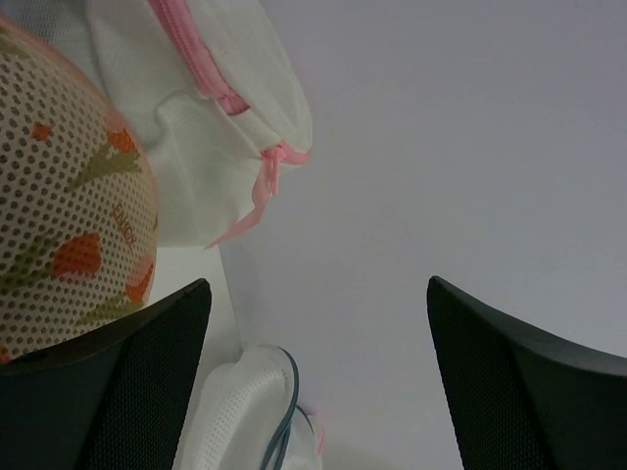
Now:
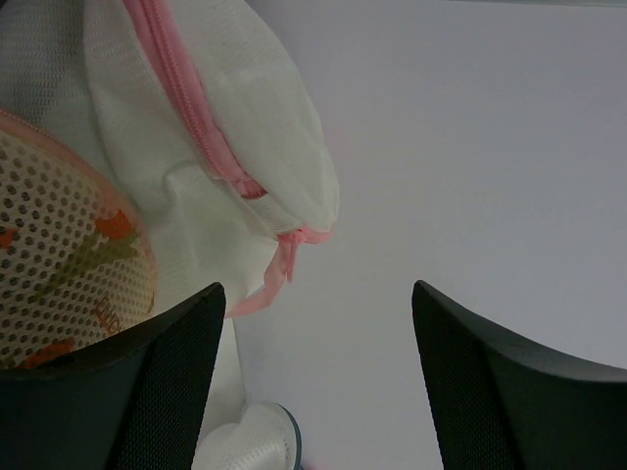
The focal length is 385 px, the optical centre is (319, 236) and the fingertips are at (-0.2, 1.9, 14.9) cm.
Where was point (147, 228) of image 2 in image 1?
[146, 153]
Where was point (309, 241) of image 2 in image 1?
[289, 160]
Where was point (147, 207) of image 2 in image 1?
[143, 136]
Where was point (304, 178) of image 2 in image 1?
[280, 99]
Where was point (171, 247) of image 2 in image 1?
[168, 177]
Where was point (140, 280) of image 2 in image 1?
[145, 196]
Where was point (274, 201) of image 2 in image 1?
[256, 115]
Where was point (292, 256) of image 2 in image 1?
[275, 171]
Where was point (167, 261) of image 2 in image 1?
[165, 190]
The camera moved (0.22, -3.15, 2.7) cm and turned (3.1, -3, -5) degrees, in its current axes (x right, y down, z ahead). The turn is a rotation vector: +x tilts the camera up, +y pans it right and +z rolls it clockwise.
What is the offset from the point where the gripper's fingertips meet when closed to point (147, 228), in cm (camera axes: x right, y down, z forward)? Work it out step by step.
Match in image 1: (146, 153)
Lens distortion: small
Corrected for the turn = (146, 153) rotated by (-3.1, 3, 5) degrees = (178, 163)
Parallax in y = 163 - 228 = -65 px
Pixels from centre = 163 - 236 = -73 px
Depth = (focal length · move down - pixels from centre · move ahead) / parallax = (385 · (-3.15) - (-73) · 2.7) / (-65) = (-1212.75 - (-197.1)) / (-65) = -1015.65 / (-65) = 15.6 cm
Right of the camera = (x - centre x) · depth / focal length = (147 - 319) · 15.6 / 385 = -7.0 cm
Down from the camera = (y - centre y) · depth / focal length = (228 - 236) · 15.6 / 385 = -0.3 cm
Offset = (right, down, depth) - fingertips = (-7.0, -0.3, 15.6) - (-0.2, 1.9, 14.9) = (-6.8, -2.2, 0.7) cm
Between the fingers? no
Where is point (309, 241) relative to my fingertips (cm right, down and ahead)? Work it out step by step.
Match in image 1: (289, 160)
Lens distortion: small
Corrected for the turn = (289, 160) rotated by (-3.1, 3, 5) degrees = (315, 180)
Parallax in y = 180 - 241 = -61 px
Pixels from centre = 180 - 236 = -56 px
Depth = (focal length · move down - pixels from centre · move ahead) / parallax = (385 · (-3.15) - (-56) · 2.7) / (-61) = (-1212.75 - (-151.2)) / (-61) = -1061.55 / (-61) = 17.4 cm
Right of the camera = (x - centre x) · depth / focal length = (309 - 319) · 17.4 / 385 = -0.5 cm
Down from the camera = (y - centre y) · depth / focal length = (241 - 236) · 17.4 / 385 = 0.2 cm
Offset = (right, down, depth) - fingertips = (-0.5, 0.2, 17.4) - (-0.2, 1.9, 14.9) = (-0.3, -1.7, 2.5) cm
Between the fingers? no
